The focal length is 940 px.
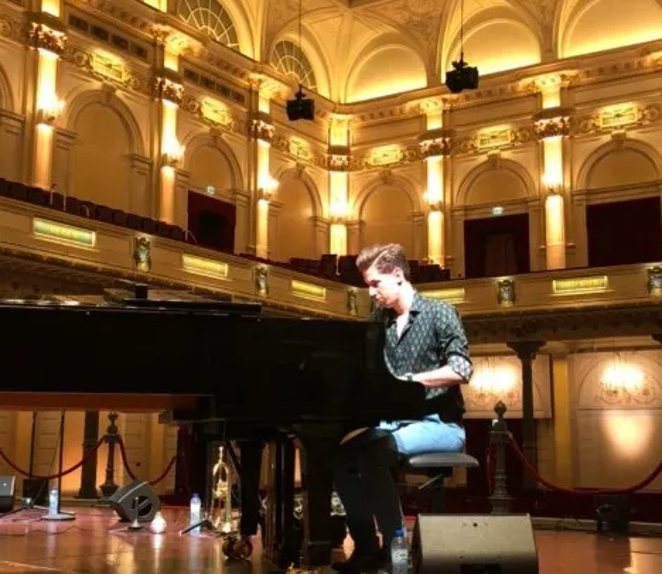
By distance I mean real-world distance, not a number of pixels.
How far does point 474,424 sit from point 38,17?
11901 mm

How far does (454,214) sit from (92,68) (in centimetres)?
861

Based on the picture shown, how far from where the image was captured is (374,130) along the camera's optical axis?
2215cm

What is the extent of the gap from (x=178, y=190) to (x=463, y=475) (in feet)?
27.6

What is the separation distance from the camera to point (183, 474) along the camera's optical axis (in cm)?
1340

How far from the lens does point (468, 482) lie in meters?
19.3

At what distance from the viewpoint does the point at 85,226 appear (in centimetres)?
1365

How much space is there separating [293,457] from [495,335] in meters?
14.7

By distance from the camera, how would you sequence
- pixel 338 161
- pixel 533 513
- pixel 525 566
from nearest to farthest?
pixel 525 566 → pixel 533 513 → pixel 338 161

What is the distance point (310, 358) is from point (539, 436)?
17123 millimetres

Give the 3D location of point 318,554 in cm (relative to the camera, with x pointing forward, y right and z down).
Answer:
(340, -4, 97)

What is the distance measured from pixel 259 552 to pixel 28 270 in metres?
8.98

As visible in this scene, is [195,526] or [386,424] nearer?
[386,424]

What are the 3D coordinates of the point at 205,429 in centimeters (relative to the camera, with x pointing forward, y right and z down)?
(453, -60, 68)

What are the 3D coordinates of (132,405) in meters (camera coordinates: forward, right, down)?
(3.97, -0.84, 0.50)

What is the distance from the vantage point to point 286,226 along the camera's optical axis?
2106 cm

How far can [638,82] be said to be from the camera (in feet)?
63.1

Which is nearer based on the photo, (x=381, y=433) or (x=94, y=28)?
(x=381, y=433)

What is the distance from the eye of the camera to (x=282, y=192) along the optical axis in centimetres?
2096

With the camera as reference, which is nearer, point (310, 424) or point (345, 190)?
point (310, 424)

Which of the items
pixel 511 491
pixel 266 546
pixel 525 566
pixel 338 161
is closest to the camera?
pixel 525 566

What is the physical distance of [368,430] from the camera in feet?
12.1

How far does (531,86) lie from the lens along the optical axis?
20087 millimetres
